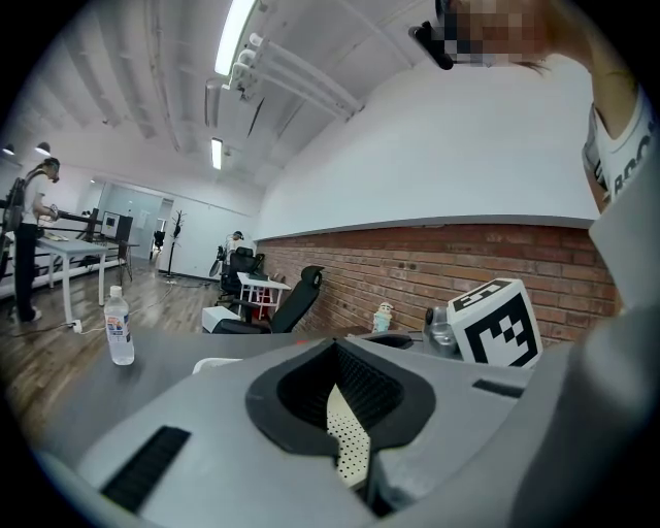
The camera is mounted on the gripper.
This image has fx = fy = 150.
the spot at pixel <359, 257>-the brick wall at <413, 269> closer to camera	the brick wall at <413, 269>
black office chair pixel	<293, 304>
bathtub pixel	not visible
